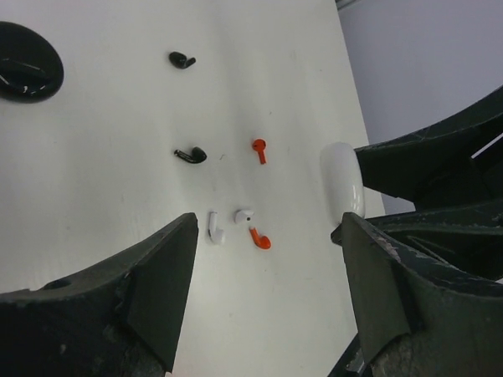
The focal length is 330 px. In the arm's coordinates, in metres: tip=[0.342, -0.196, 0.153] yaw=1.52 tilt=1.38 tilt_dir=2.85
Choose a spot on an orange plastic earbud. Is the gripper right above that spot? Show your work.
Orange plastic earbud: at (263, 242)
Where the gripper would land: (107, 249)
Gap right in the image ≈ 0.171 m
Gap up in the image ≈ 0.029 m
Image right, in the arm's axes = (cos(yaw), sin(yaw)) = (cos(1.52), sin(1.52)) = (0.051, 0.999)
Image up, in the arm's axes = (-sin(yaw), cos(yaw)) = (-0.999, 0.051)
Move = gap right × image right + gap up × image up = 0.171 × (0.051, 0.999) + 0.029 × (-0.999, 0.051) = (-0.020, 0.172) m
Goal = tip + move = (0.342, -0.196) + (-0.020, 0.172) = (0.322, -0.024) m
Length of the move = √((-0.020)² + 0.172²) = 0.173 m
Lined up (within 0.02 m)? 0.173 ≥ 0.02, so no
